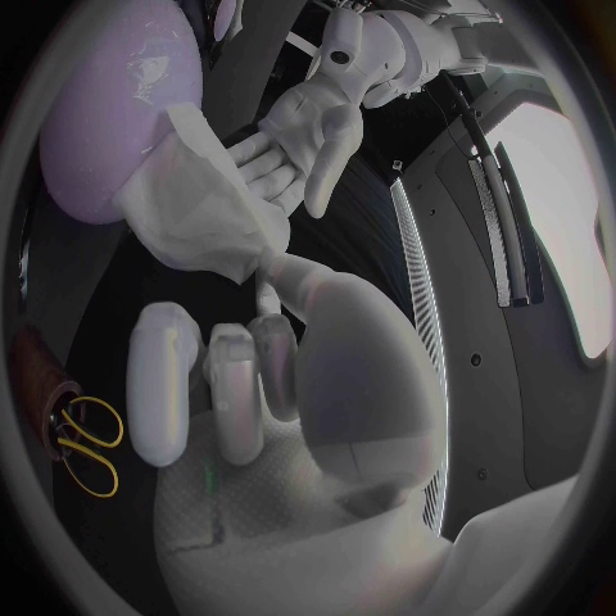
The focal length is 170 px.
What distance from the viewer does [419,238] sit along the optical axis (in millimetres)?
1618

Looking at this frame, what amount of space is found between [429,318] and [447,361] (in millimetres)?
342

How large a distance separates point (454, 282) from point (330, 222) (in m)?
1.15

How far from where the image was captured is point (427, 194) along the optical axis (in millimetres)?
1646

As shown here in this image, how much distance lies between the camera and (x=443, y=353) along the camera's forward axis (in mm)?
1067

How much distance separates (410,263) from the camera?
1.61 meters

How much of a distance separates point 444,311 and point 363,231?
882 mm

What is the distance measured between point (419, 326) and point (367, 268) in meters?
0.67

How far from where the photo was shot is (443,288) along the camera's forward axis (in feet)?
4.02

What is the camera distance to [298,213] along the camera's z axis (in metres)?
0.97

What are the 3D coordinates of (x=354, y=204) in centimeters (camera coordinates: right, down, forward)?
(47.0, -74.3, 142.0)

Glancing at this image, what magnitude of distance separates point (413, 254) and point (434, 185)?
2.885ft

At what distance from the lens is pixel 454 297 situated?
1105 mm

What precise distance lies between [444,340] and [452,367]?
0.630 ft

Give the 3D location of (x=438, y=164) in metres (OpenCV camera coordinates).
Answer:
(1.789, -1.508, 1.568)

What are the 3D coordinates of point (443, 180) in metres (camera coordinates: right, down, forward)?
(1.694, -1.227, 1.459)

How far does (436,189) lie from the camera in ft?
5.02

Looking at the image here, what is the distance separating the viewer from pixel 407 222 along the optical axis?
71.61 inches
